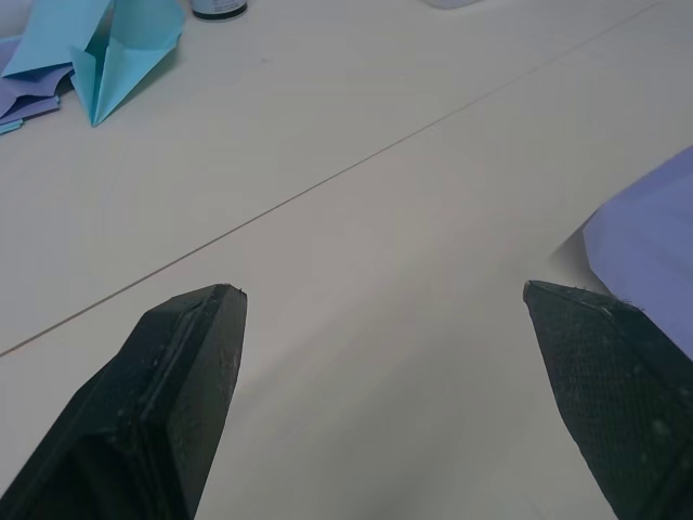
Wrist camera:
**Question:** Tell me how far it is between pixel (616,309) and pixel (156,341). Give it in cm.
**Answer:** Somewhere around 7.5 cm.

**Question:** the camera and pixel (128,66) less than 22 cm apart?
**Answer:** No.

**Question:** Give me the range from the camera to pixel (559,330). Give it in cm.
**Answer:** Estimated at 8.4 cm.

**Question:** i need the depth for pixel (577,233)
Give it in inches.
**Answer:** 10.2 in from the camera.

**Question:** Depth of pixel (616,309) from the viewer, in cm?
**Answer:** The depth is 7.1 cm.

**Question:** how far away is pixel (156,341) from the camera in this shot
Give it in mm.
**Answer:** About 65 mm from the camera.

